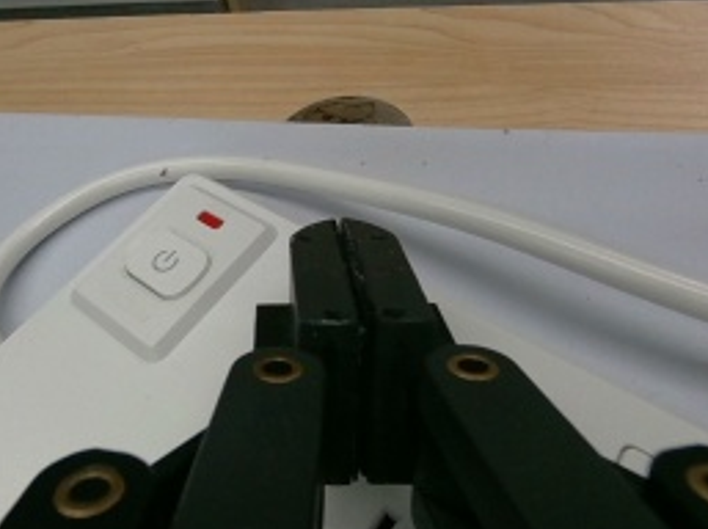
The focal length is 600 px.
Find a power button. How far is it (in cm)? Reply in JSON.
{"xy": [169, 263], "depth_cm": 12.5}
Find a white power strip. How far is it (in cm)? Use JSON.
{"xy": [106, 376], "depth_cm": 11.3}
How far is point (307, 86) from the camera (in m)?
0.236
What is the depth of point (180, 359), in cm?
11.2
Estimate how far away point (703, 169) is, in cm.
15.0
